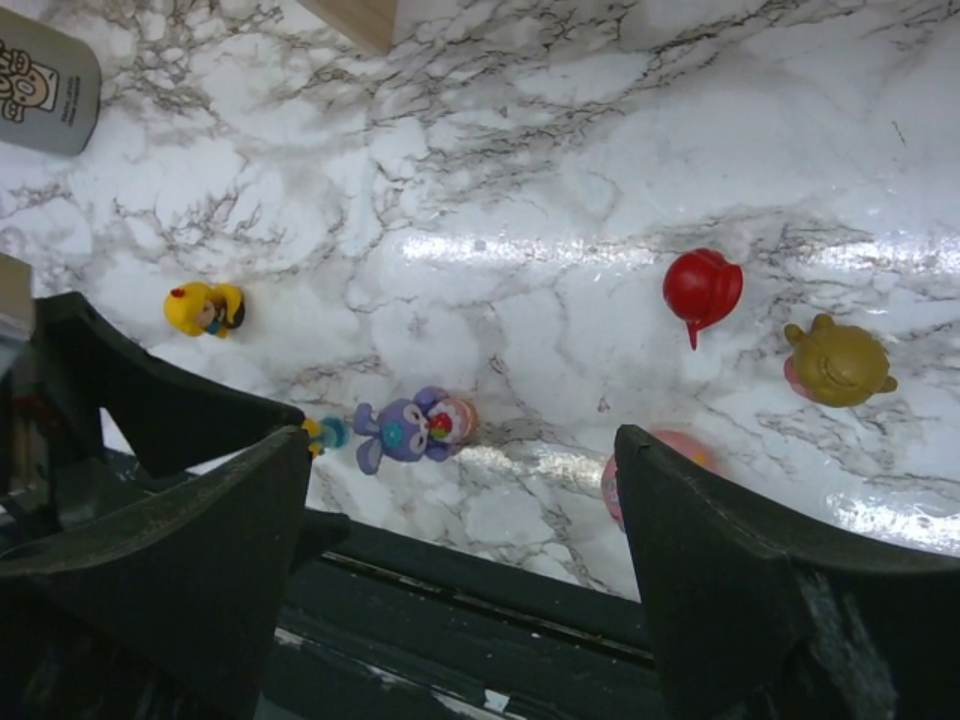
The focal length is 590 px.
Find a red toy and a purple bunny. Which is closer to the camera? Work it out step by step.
Red toy: pixel (701, 284), depth ≈ 26.3 cm
Purple bunny: pixel (401, 435), depth ≈ 33.1 cm
Depths: 26.3 < 33.1
Answer: red toy
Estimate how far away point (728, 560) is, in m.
0.080
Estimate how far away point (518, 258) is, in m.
0.352
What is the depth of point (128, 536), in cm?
8.1
